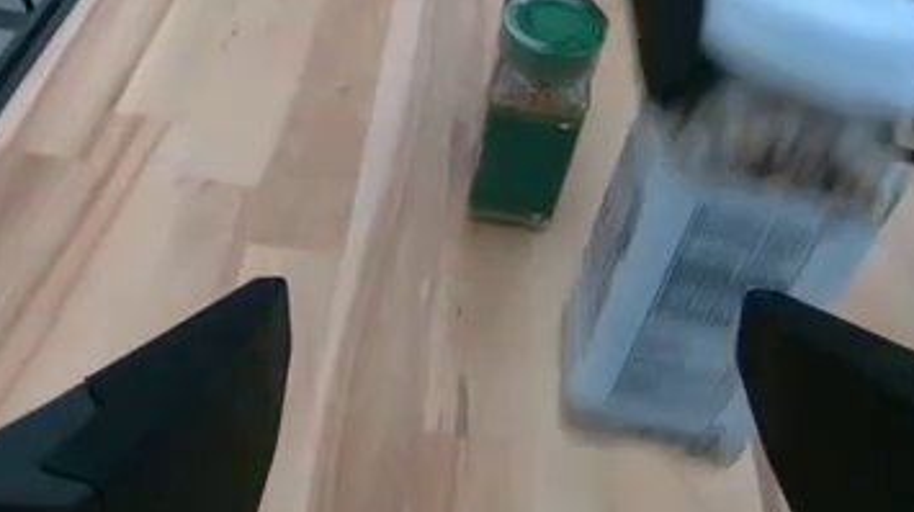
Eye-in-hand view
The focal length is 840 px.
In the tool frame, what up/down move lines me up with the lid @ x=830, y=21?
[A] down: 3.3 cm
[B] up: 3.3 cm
B
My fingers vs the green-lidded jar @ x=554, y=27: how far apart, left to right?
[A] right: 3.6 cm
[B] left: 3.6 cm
A
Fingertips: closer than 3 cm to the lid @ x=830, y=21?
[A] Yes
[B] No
B
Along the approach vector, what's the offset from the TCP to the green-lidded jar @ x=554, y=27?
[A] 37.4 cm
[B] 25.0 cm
B
